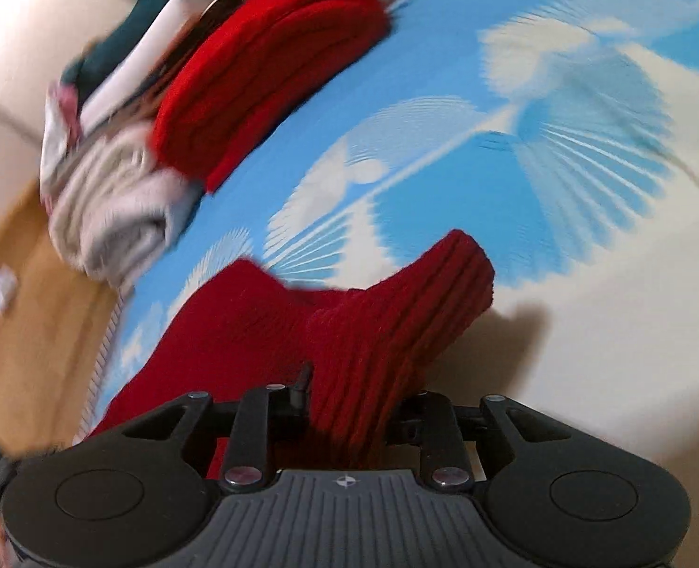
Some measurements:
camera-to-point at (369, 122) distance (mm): 390
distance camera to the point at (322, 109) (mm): 555
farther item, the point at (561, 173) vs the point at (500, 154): point at (500, 154)
